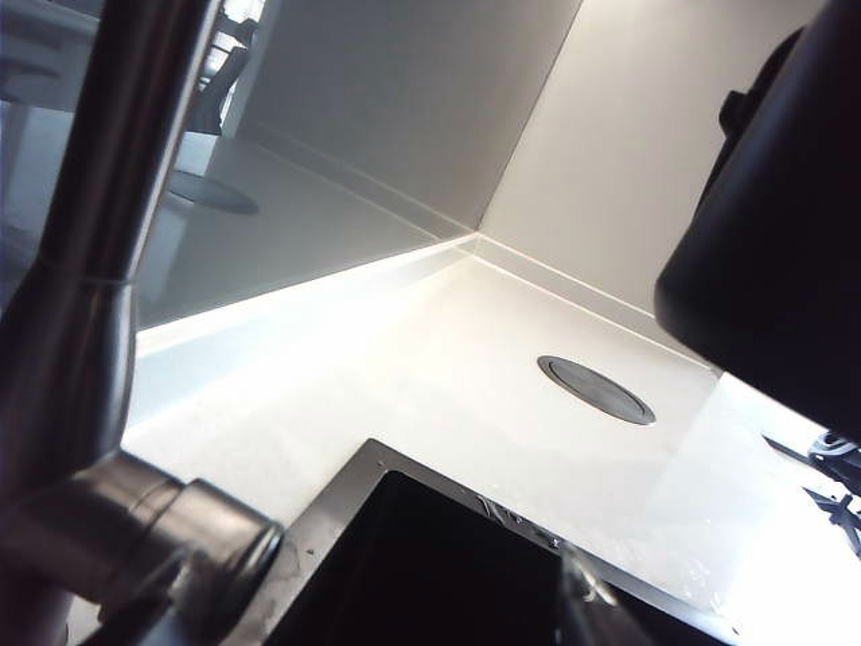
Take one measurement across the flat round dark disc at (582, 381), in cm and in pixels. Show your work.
Real span ~ 16.4 cm
Edges: (538, 357), (653, 421)
Apparent span = sqrt((653 - 538)**2 + (421 - 357)**2) = 132 px
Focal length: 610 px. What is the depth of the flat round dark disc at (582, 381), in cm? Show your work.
Distance = focal length * real span / apparent span = 610 * 16.4 / 132 = 75.8 cm
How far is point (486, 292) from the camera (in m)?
1.08
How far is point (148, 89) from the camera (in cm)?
14.8
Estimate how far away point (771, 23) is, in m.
1.16
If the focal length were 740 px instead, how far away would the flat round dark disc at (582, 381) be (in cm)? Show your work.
Distance = focal length * real span / apparent span = 740 * 16.4 / 132 = 91.9 cm
